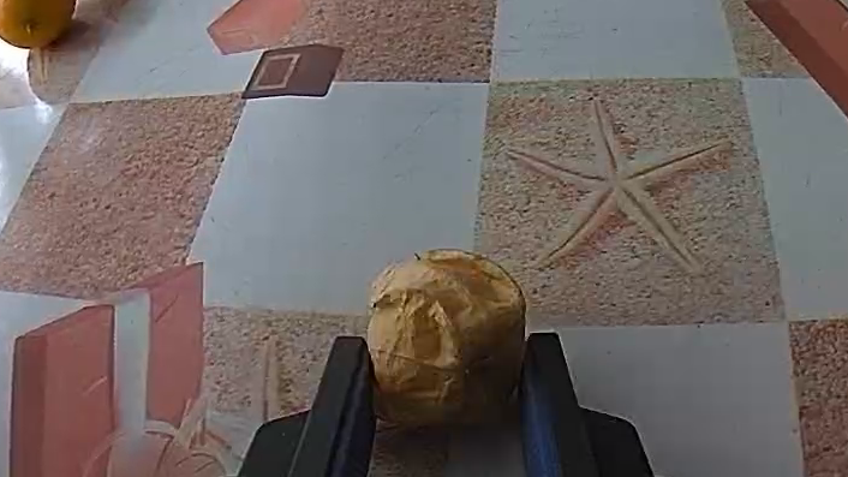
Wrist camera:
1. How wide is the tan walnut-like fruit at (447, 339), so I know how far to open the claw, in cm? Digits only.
2.4
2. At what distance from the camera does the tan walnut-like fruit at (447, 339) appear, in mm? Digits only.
105
